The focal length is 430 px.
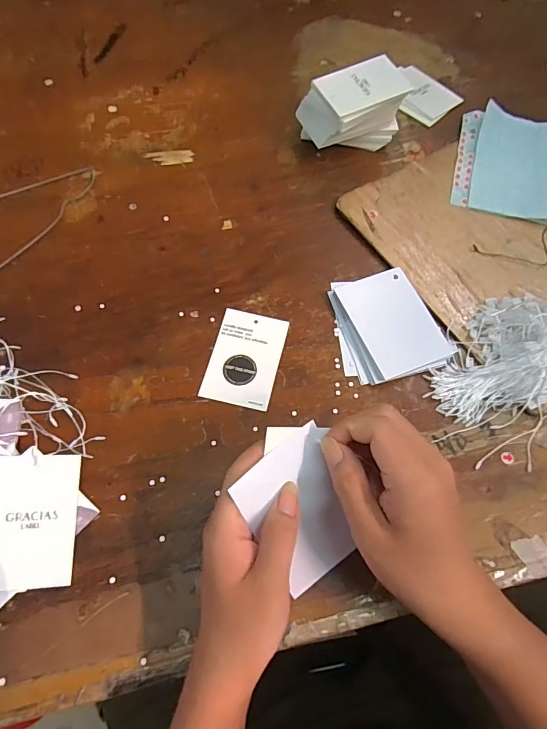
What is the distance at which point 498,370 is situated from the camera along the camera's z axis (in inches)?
14.35

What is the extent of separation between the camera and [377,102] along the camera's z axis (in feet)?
1.444

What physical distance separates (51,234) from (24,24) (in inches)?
14.59

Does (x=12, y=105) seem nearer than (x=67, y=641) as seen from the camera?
No

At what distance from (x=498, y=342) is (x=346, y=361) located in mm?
138

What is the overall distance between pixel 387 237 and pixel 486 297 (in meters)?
0.112

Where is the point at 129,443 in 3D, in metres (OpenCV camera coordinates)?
(-0.118, 0.064, 0.349)

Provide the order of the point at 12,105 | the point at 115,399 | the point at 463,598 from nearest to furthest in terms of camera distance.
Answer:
the point at 463,598
the point at 115,399
the point at 12,105

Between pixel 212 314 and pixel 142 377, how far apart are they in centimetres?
8.7

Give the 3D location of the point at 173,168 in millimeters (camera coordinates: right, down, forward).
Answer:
(-112, -220, 479)

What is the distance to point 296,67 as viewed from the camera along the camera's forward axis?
56.0 cm

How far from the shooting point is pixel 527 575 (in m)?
0.314

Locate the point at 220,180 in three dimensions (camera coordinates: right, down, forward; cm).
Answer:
(-5.9, -20.3, 47.1)

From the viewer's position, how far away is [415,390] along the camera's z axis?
375 millimetres

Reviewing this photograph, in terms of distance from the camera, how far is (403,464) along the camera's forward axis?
0.775 feet

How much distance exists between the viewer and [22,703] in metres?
0.271

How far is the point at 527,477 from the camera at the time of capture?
1.133 ft

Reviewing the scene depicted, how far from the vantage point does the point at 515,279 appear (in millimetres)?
420

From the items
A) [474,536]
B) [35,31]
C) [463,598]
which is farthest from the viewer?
[35,31]

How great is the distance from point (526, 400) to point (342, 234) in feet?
0.770

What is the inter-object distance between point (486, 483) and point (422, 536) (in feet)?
0.463

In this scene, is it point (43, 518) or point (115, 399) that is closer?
point (43, 518)

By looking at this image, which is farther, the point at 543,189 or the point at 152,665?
the point at 543,189
